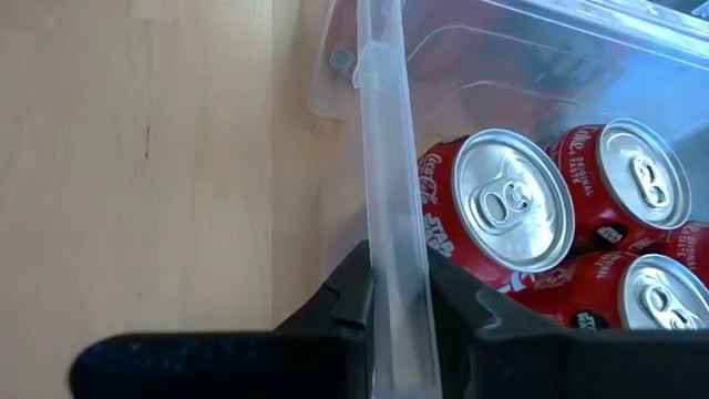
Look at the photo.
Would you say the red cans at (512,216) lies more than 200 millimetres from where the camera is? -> No
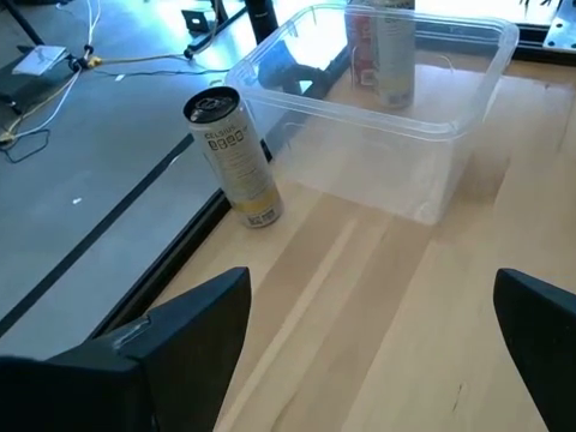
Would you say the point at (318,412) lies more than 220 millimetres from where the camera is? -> Yes
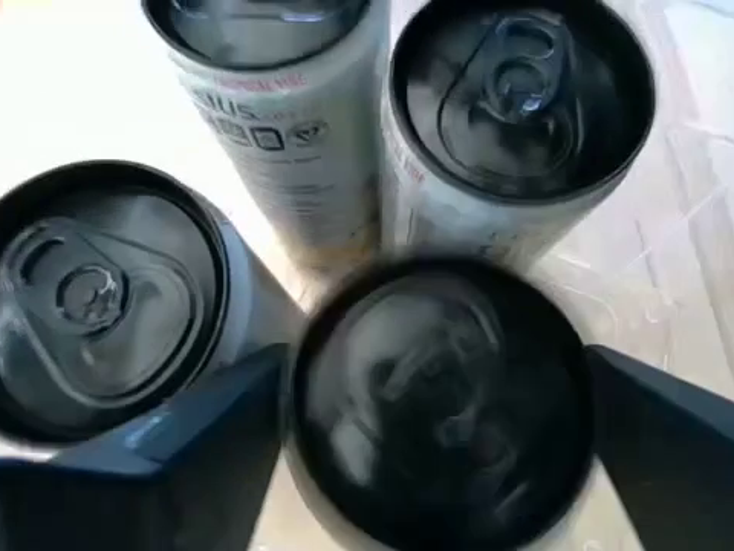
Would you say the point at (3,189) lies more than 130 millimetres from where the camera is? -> Yes
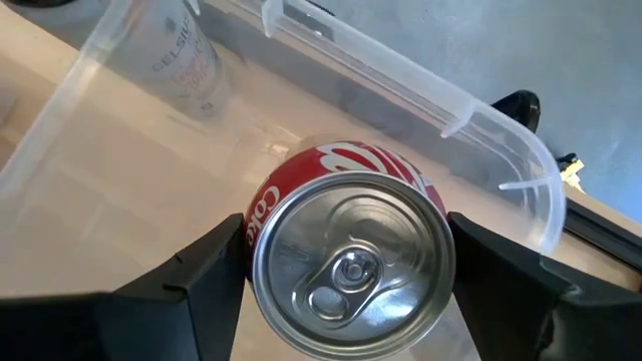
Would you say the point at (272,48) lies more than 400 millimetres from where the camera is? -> No
